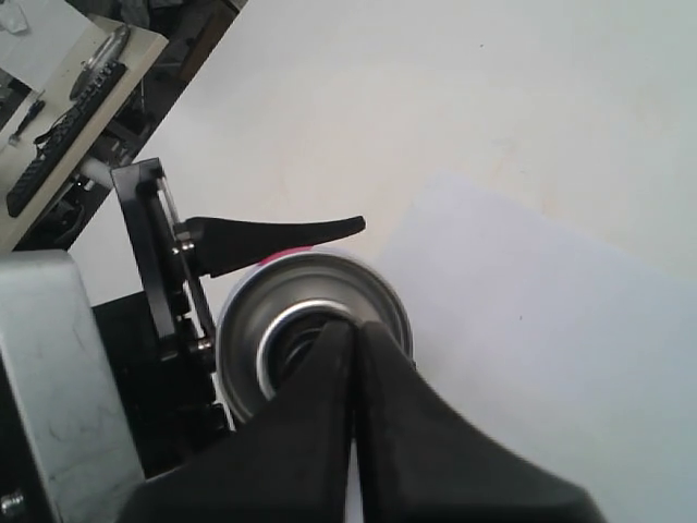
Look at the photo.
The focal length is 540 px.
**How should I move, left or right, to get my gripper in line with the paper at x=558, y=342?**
Right.

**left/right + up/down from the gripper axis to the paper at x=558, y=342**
Right: 0.100 m / down: 0.062 m.

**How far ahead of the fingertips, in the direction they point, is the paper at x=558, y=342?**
0.122 m.

